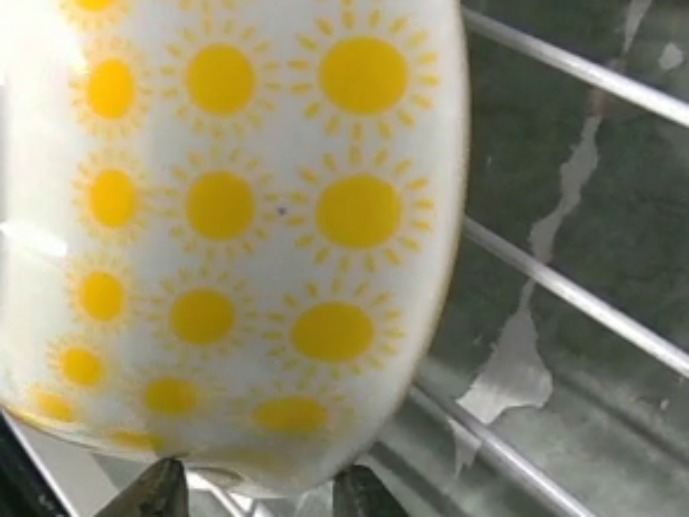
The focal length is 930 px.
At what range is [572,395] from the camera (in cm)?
17.7

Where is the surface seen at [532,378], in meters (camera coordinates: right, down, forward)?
(0.037, 0.024, 0.183)

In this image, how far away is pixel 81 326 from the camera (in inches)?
4.57

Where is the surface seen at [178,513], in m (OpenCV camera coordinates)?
(-0.024, 0.036, 0.129)

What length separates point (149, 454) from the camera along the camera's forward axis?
0.439ft

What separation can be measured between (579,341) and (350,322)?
7.2cm

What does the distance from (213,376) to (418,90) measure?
1.71 inches

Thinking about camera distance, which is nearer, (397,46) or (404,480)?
(397,46)

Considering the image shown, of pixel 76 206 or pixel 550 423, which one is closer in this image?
pixel 76 206

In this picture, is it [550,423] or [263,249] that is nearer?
[263,249]

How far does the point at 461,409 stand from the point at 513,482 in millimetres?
19

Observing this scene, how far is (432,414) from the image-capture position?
7.98 inches

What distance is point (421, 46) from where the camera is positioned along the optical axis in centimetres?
11.3

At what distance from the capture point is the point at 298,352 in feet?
0.388

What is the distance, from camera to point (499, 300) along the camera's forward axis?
0.616ft

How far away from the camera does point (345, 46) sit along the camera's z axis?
111 mm

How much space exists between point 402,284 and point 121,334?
0.036m
